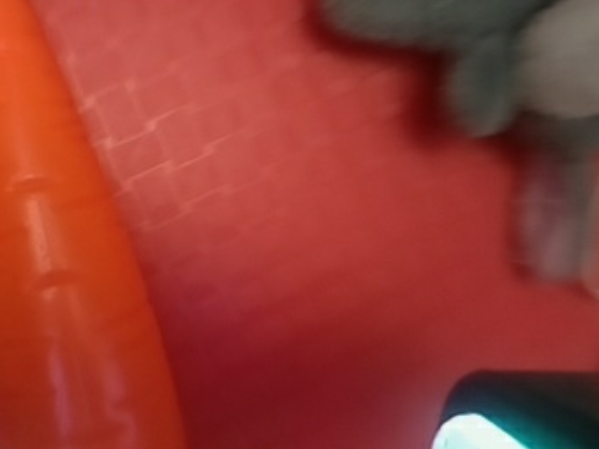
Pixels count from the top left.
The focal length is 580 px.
Quick one: depth of the surface at 185,206, in centimeters? 11.0 cm
Find the depth of the carrot near 55,305. Measure in centimeters. 7.4 cm
How much further away from here is the surface at 148,124 than the surface at 16,147, in centimeters? 3.1 cm
distance camera the surface at 115,432
Measure in centimeters. 7.7 cm
How far off is the surface at 594,46 from whoever took this picture, in centimeters? 9.9 cm
Let me know the depth of the surface at 43,95. Measure in centimeters. 8.0 cm
